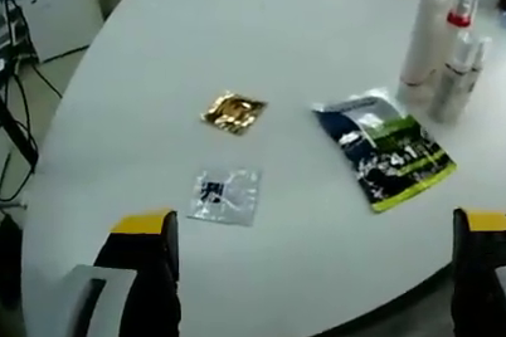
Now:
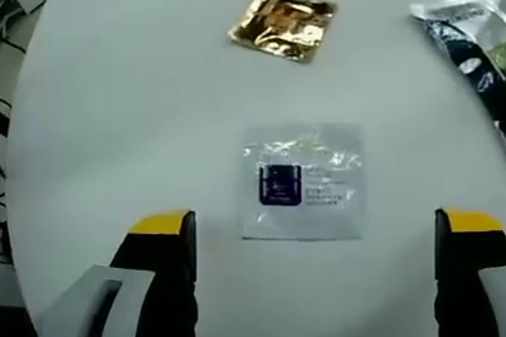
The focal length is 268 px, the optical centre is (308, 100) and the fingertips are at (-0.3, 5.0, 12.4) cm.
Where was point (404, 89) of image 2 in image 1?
[295, 152]
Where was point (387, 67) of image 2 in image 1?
[288, 140]
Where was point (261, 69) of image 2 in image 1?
[214, 137]
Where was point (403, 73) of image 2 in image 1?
[297, 144]
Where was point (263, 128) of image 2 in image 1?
[209, 166]
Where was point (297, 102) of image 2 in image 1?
[230, 155]
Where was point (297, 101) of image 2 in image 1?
[231, 154]
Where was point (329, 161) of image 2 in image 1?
[248, 178]
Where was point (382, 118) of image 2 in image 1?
[277, 170]
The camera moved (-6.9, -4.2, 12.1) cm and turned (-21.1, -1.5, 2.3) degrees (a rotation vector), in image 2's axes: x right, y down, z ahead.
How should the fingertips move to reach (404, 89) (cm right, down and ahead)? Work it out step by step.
Match in image 1: (295, 152)
Lens distortion: small
Without the rotation = (295, 152) rotated by (21.1, 1.5, -2.3) degrees = (302, 53)
Shift in x = 302 - 404 = -102 px
Pixels from centre = 302 - 308 = -6 px
Depth = (focal length × move right - pixels from centre × move ahead) / shift = (268 × (-6.9) - (-6) × 12.1) / (-102) = (-1849.2 - (-72.6)) / (-102) = -1776.6 / (-102) = 17.4 cm
Right of the camera ≈ 6.6 cm
Down from the camera ≈ -0.7 cm
Offset = (right, down, depth) - fingertips = (6.6, -0.7, 17.4) - (-0.3, 5.0, 12.4) = (6.9, -5.7, 5.0) cm
Would the fingertips close on that exact spot? no
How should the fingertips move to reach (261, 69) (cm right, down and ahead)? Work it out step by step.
Match in image 1: (214, 137)
Lens distortion: too large to triangulate
Depth ≈ 17.1 cm
Right of the camera = (x - centre x) × depth / focal length = (261 - 308) × 17.1 / 268 = -3.0 cm
Down from the camera = (y - centre y) × depth / focal length = (69 - 100) × 17.1 / 268 = -2.0 cm
Offset = (right, down, depth) - fingertips = (-3.0, -2.0, 17.1) - (-0.3, 5.0, 12.4) = (-2.7, -7.0, 4.7) cm
Would the fingertips close on that exact spot? no
